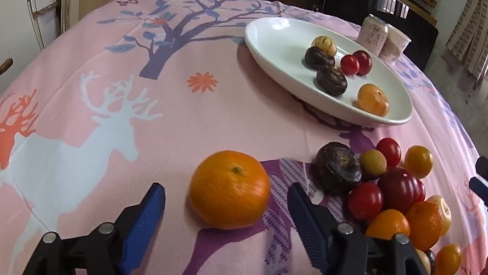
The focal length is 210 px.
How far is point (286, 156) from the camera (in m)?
0.166
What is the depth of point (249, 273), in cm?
10.5
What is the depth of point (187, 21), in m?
0.326
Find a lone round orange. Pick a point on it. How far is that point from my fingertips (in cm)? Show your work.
Where the fingertips would meet: at (225, 188), depth ≈ 13.1 cm
Lone round orange: at (230, 189), depth ≈ 10.4 cm
Forward = object depth - fingertip depth = 10.4 - 13.1 = -2.7 cm
Right of the fingertips ≈ 0.2 cm
Down from the fingertips ≈ -0.6 cm
Distance = sqrt(forward^2 + right^2 + down^2) = sqrt((-2.7)^2 + 0.2^2 + (-0.6)^2) = 2.8 cm
